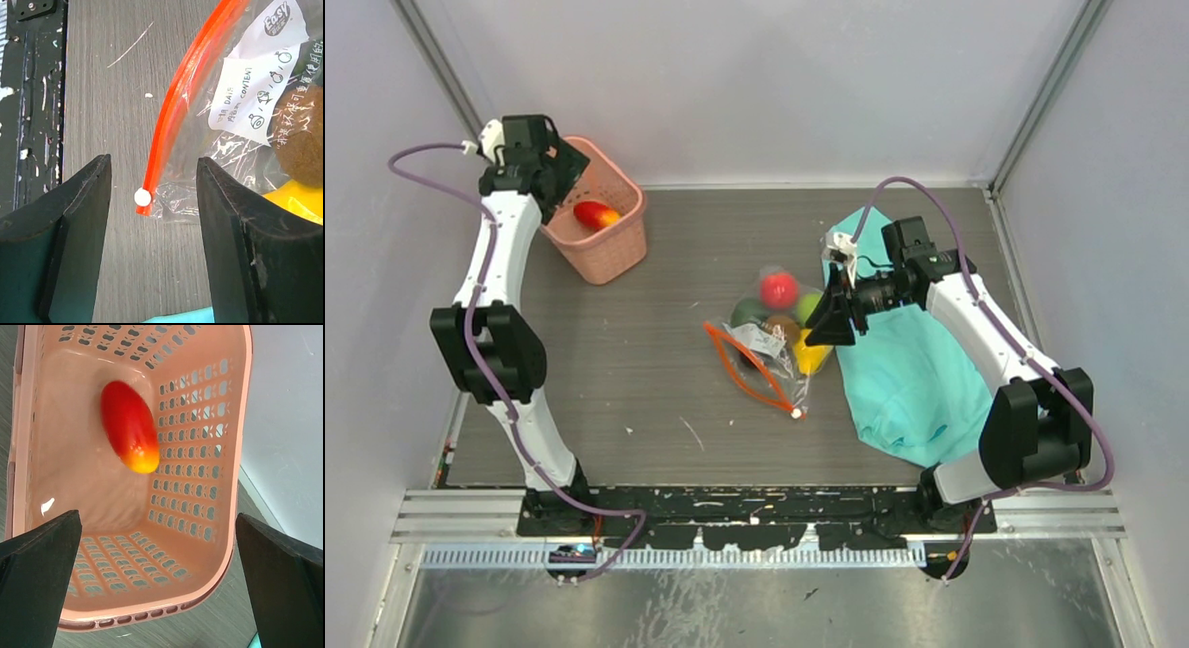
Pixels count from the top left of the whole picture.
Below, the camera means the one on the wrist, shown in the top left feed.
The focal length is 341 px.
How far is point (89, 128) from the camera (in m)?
0.406
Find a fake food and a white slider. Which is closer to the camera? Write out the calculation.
Fake food: at (313, 128), depth ≈ 22.3 cm
White slider: at (143, 195), depth ≈ 31.2 cm
Compare the depths: 22.3 < 31.2
Closer to the camera: fake food
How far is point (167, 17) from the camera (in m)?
0.411
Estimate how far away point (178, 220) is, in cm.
33.3
